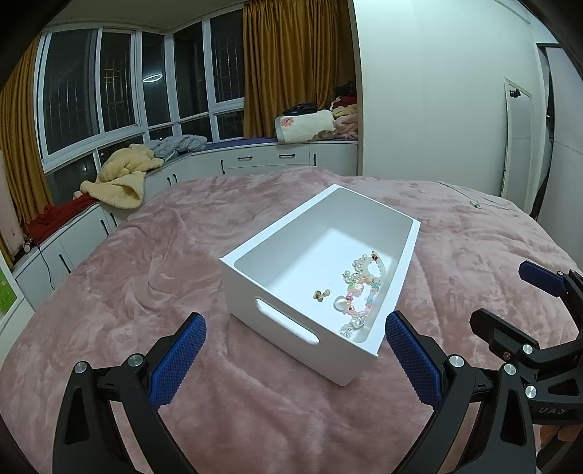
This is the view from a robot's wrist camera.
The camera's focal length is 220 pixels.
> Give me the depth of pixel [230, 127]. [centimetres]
213.2 centimetres
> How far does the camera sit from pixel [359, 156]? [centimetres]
140.4 centimetres
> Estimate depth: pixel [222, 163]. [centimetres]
176.4 centimetres
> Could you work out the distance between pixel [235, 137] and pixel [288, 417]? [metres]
2.554 metres
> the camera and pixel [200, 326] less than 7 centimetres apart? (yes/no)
no
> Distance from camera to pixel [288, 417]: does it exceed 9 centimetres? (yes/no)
yes
